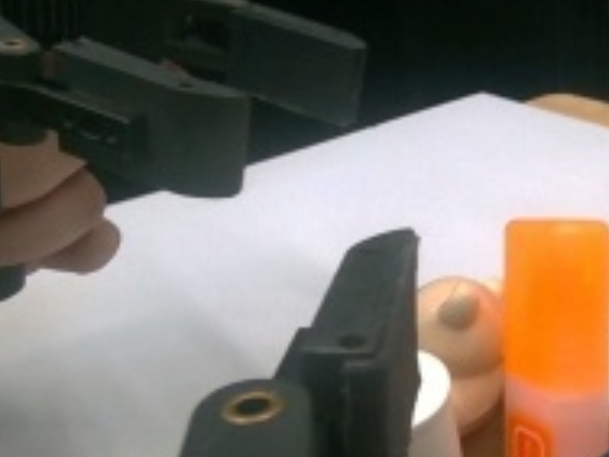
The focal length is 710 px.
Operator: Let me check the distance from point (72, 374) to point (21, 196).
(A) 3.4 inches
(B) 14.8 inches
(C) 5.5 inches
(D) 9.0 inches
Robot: C
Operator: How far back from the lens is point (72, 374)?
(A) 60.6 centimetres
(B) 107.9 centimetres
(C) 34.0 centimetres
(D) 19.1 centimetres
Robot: C
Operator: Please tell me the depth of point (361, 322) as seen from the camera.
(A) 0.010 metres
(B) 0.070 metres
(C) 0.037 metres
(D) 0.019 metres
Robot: B
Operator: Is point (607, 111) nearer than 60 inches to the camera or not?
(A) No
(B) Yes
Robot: B
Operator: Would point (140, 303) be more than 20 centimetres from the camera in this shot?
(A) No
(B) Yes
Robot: B
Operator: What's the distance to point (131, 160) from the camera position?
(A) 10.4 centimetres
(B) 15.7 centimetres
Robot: B
